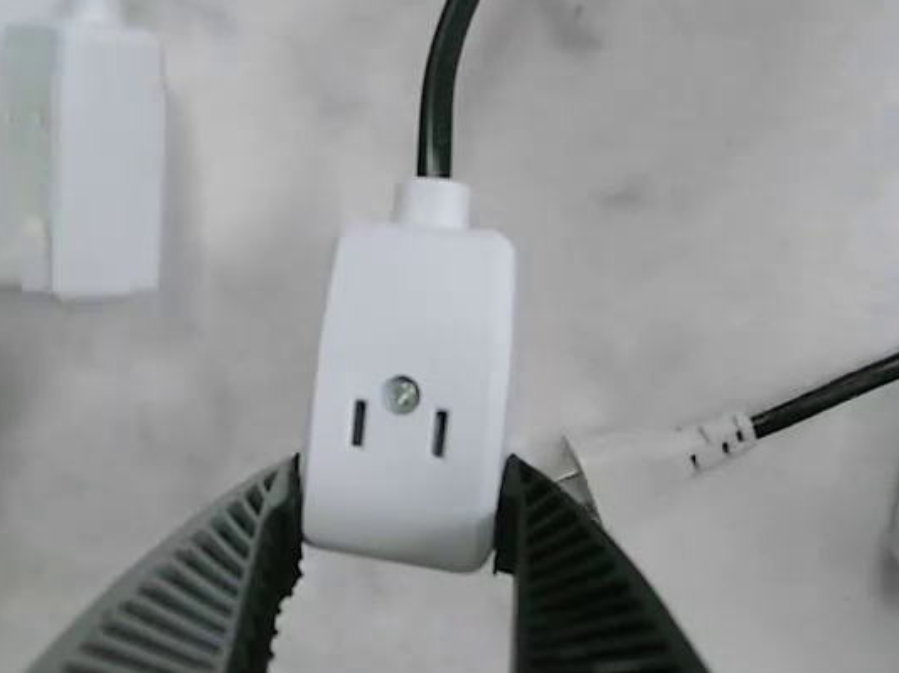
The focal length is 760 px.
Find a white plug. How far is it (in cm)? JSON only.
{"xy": [403, 458], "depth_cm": 10.7}
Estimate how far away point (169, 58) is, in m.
0.151
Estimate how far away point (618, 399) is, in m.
0.171
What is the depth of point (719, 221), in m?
0.157
